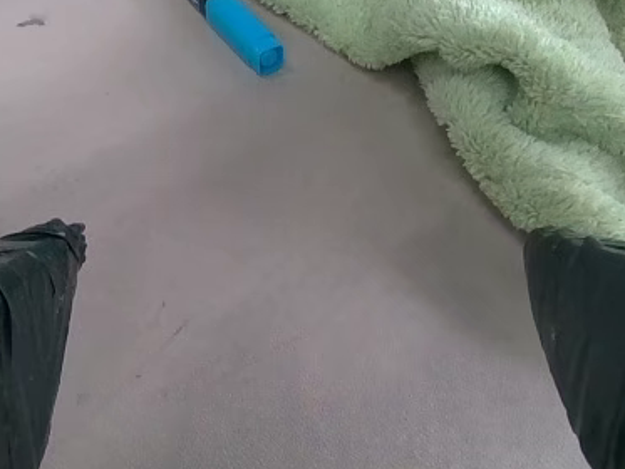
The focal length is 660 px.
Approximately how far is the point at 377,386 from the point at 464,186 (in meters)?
0.054

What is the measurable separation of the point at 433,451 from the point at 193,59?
0.390 feet

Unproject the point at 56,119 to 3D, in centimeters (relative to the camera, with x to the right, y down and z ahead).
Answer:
(-6.5, -2.9, 16.1)

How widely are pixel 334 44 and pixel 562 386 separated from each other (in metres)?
0.120

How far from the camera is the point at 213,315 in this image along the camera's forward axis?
0.131m

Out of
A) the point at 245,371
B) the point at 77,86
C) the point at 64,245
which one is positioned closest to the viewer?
the point at 64,245

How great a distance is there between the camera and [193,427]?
11.8 centimetres

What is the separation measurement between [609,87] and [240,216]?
0.084 meters

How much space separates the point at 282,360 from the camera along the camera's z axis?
5.02 inches

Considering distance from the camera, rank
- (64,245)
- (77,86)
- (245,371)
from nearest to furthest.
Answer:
(64,245), (245,371), (77,86)

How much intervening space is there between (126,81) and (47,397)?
0.364ft

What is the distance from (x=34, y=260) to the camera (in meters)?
0.081

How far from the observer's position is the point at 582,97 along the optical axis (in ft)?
0.483

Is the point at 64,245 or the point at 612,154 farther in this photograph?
the point at 612,154

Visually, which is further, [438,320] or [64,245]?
[438,320]

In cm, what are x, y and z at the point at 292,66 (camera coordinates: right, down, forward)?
(-0.6, -4.6, 18.1)

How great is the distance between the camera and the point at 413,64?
185 millimetres

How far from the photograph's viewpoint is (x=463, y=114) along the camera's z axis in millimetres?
155

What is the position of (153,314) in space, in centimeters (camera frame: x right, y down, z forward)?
(-3.2, 1.6, 13.0)

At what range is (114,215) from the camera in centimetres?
14.4

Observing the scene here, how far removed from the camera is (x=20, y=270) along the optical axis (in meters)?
0.077

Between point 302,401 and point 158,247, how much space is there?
0.045m
